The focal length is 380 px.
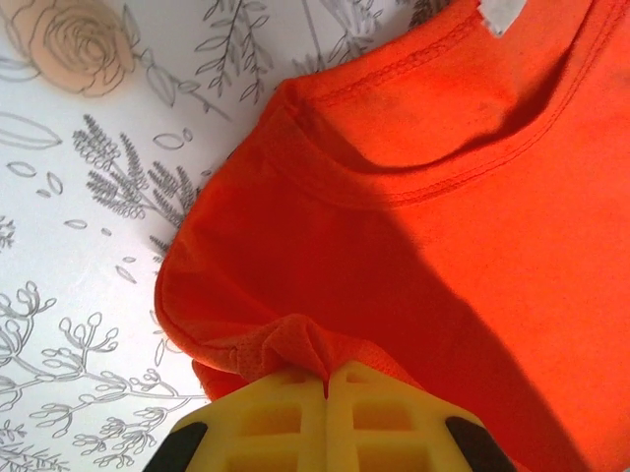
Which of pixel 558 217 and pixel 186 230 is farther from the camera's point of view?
pixel 558 217

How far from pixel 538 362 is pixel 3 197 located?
25.8 cm

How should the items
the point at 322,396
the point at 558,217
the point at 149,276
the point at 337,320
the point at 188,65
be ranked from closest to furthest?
the point at 322,396 → the point at 188,65 → the point at 149,276 → the point at 337,320 → the point at 558,217

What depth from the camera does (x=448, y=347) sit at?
19.5 centimetres

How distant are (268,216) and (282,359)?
76mm

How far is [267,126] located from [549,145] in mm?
135

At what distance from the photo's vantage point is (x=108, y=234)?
12.9cm

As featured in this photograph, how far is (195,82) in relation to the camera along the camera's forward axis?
119 millimetres

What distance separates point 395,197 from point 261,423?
112mm

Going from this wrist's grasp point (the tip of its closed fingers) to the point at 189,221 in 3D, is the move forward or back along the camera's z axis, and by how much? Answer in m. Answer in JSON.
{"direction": "forward", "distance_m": 0.041}

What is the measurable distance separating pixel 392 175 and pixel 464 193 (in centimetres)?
4.0

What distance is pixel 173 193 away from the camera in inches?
5.15

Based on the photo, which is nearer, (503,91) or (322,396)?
(322,396)

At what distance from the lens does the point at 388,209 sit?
0.163 meters

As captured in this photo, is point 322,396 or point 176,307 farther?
point 176,307

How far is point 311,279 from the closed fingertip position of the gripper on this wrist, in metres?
0.071

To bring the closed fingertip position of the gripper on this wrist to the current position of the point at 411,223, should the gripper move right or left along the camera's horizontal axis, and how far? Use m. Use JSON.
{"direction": "right", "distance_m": 0.040}

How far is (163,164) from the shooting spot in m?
0.126

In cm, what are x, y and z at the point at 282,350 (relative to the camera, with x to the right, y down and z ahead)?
(-0.7, 2.3, 7.7)

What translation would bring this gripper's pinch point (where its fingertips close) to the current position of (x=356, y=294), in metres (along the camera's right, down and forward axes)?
(0.015, -0.008, 0.078)

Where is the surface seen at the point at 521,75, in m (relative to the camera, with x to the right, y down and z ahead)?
(0.085, -0.068, 0.159)

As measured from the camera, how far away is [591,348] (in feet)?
0.744

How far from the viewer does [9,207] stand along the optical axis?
4.53 inches

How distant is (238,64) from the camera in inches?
4.78

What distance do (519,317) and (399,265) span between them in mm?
84

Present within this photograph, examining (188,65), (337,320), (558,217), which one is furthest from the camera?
(558,217)

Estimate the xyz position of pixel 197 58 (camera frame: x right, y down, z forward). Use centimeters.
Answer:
(-3.7, -5.5, 11.7)
